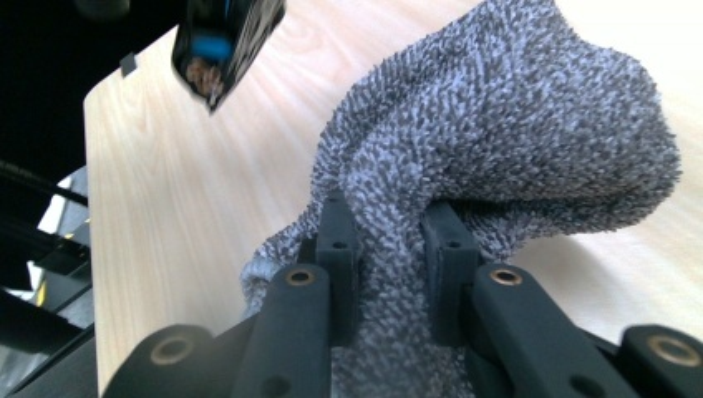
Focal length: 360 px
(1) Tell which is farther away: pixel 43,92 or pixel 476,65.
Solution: pixel 43,92
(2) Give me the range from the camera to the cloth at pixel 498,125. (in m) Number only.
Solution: 0.079
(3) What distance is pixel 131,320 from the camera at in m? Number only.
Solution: 0.239
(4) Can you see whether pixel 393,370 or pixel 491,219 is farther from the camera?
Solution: pixel 491,219
